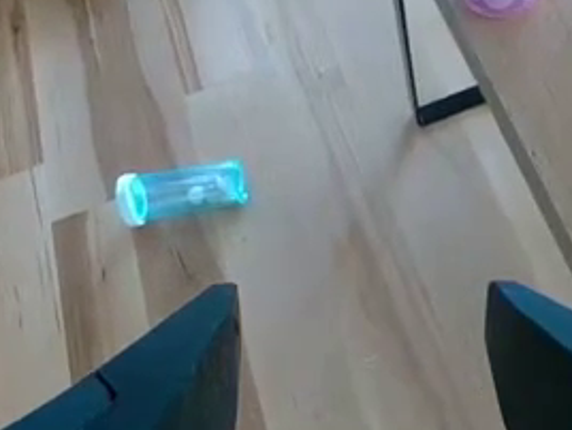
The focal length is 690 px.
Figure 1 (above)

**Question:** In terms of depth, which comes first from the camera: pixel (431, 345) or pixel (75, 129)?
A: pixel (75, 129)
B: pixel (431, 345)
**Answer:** B

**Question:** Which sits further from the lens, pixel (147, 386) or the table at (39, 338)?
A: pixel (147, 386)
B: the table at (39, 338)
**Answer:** B

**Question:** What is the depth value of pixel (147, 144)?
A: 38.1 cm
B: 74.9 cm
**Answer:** A

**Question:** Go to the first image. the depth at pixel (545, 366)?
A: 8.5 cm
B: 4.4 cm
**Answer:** A

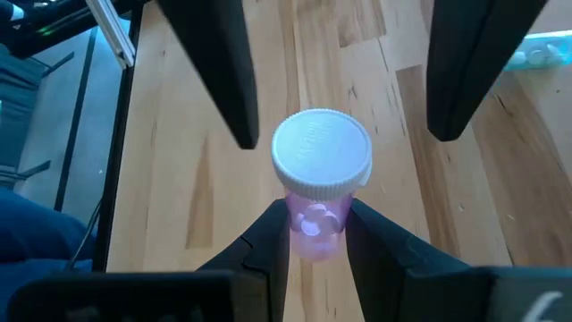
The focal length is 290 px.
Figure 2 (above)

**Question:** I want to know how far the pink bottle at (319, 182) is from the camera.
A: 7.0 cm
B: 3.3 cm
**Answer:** A

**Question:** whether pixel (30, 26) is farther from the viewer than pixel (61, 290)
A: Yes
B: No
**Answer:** A

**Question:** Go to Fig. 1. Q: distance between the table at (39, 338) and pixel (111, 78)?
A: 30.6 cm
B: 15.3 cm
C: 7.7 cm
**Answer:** B

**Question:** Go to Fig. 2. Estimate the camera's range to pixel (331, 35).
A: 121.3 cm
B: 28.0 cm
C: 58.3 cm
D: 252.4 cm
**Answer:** B

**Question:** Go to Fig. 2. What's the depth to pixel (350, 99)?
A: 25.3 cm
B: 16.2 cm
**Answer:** A

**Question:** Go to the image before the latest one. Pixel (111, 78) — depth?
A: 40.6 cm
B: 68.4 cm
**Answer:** A

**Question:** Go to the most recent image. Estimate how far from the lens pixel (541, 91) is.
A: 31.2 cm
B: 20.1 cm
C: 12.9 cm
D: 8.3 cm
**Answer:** B

